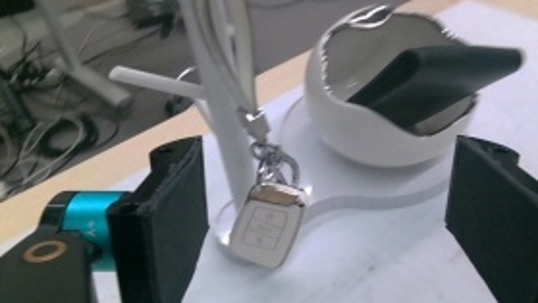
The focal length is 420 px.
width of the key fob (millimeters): 38
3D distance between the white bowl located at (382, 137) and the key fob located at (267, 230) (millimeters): 102
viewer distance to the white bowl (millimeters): 290
